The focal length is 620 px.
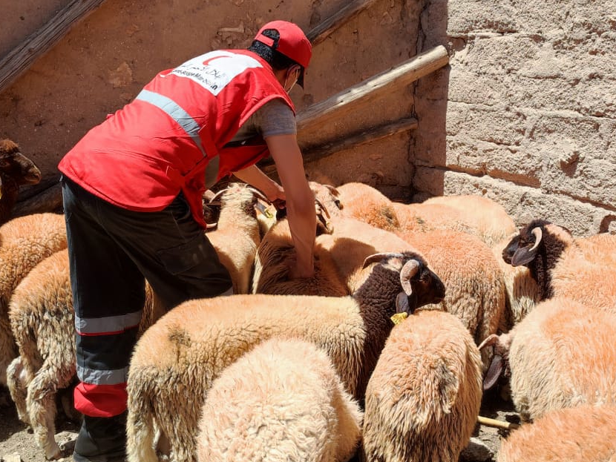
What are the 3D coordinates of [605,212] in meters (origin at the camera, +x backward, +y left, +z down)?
(-4.85, -2.35, -0.15)

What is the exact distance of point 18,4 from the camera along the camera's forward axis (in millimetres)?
5028

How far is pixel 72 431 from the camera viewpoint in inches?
159

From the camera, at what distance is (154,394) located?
2.88 metres

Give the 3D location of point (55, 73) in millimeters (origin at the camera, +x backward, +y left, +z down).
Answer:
(-5219, 2127, -1325)

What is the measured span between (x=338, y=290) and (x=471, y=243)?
1129 millimetres

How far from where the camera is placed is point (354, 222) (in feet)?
15.5

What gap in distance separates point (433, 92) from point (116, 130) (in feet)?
12.2

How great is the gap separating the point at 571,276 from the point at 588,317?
756 mm

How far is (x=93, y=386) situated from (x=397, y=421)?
1751 mm

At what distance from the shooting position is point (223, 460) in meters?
2.29

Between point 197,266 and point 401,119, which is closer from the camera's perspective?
point 197,266

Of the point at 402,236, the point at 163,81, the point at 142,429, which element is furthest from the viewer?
the point at 402,236

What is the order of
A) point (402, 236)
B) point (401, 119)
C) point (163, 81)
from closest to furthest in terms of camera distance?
point (163, 81) < point (402, 236) < point (401, 119)

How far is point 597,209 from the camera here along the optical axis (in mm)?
4892

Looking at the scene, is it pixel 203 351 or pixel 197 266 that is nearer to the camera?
pixel 203 351

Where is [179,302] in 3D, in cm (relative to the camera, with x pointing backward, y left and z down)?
(-352, 73, 40)

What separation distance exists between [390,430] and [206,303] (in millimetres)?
1115

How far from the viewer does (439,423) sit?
288 cm

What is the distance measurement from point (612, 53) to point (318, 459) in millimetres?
3850

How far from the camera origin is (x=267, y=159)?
5.70m

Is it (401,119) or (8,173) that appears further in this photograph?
(401,119)

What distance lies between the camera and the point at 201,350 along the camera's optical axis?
2.94 metres
